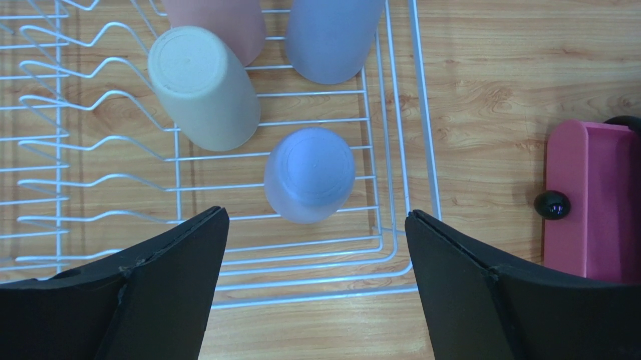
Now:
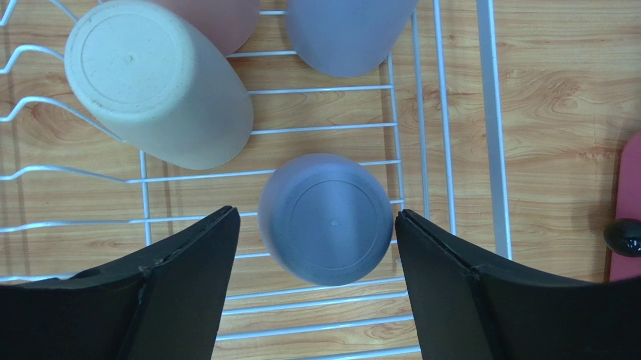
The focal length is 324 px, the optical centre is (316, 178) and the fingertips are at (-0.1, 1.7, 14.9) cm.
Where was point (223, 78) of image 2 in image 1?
[241, 80]
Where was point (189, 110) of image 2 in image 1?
[220, 96]
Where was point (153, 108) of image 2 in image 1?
[200, 90]
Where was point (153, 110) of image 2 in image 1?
[200, 91]
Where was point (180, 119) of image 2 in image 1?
[214, 101]
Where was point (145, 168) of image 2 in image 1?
[178, 149]
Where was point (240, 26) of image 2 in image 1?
[252, 46]
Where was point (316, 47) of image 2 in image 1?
[308, 59]
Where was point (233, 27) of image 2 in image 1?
[248, 47]
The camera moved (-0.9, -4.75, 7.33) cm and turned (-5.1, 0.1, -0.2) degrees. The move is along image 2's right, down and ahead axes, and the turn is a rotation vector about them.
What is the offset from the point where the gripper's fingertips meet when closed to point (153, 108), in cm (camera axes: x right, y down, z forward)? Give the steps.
In image 1: (200, 90)
Lens distortion: small
Without the rotation = (200, 90) rotated by (5.1, -0.1, 0.2) degrees = (196, 58)
Disparity in y = 58 - 108 = -50 px
Pixels from centre = 58 - 178 = -120 px
Depth = (focal length · move down - pixels from centre · move ahead) / disparity = (324 · (-4.75) - (-120) · 7.33) / (-50) = (-1539 - (-879.6)) / (-50) = -659.4 / (-50) = 13.2 cm
Right of the camera = (x - centre x) · depth / focal length = (153 - 316) · 13.2 / 324 = -6.6 cm
Down from the camera = (y - centre y) · depth / focal length = (108 - 178) · 13.2 / 324 = -2.9 cm
Offset = (right, down, depth) - fingertips = (-6.6, -2.9, 13.2) - (-0.1, 1.7, 14.9) = (-6.5, -4.6, -1.7) cm
Would the fingertips close on that exact spot? no
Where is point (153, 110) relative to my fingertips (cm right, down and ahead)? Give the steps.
In image 1: (200, 91)
Lens distortion: small
Without the rotation = (200, 91) rotated by (5.1, -0.1, 0.2) degrees = (196, 59)
Disparity in y = 59 - 110 = -51 px
Pixels from centre = 59 - 178 = -119 px
Depth = (focal length · move down - pixels from centre · move ahead) / disparity = (324 · (-4.75) - (-119) · 7.33) / (-51) = (-1539 - (-872.27)) / (-51) = -666.73 / (-51) = 13.1 cm
Right of the camera = (x - centre x) · depth / focal length = (153 - 316) · 13.1 / 324 = -6.6 cm
Down from the camera = (y - centre y) · depth / focal length = (110 - 178) · 13.1 / 324 = -2.7 cm
Offset = (right, down, depth) - fingertips = (-6.6, -2.7, 13.1) - (-0.1, 1.7, 14.9) = (-6.5, -4.4, -1.8) cm
Would the fingertips close on that exact spot? no
